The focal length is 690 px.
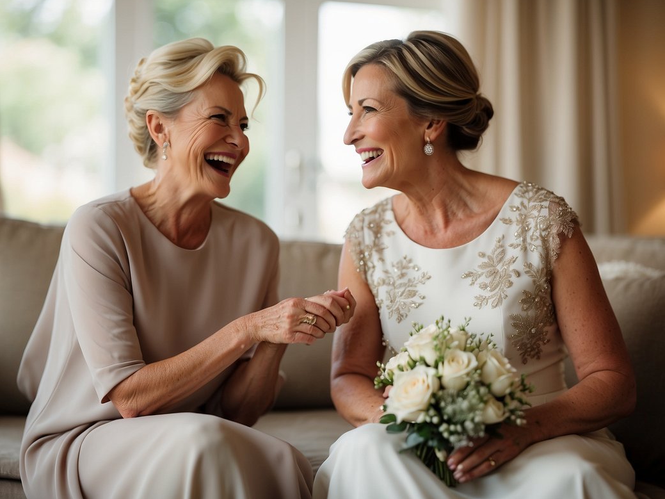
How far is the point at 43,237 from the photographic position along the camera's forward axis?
2520 mm

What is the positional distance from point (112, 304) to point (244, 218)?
1.84ft

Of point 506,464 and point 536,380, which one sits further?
point 536,380

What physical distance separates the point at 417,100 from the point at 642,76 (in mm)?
3862

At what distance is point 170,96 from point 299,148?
105 inches

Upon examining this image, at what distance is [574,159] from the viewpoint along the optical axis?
4712mm

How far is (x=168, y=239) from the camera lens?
197cm

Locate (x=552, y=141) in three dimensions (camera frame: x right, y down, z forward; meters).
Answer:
(1.51, -0.74, 4.80)

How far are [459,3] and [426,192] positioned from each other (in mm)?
2979

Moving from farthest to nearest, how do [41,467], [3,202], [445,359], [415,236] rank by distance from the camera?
[3,202] > [415,236] > [41,467] > [445,359]

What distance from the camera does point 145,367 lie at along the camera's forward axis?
1.72 metres

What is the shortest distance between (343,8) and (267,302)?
10.1ft

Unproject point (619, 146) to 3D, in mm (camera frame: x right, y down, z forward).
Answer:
(2017, -724, 4920)

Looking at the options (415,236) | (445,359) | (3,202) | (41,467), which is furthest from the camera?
(3,202)

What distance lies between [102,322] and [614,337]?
1.30 m

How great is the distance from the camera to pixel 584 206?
16.0ft

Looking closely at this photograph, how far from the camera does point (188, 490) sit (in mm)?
1493

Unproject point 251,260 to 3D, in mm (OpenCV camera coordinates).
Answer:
(-245, 33, 2104)

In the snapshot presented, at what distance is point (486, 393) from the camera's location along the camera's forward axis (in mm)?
1375

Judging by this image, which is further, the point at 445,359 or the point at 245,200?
the point at 245,200

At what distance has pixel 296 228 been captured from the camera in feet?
15.2

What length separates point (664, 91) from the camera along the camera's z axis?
5164mm
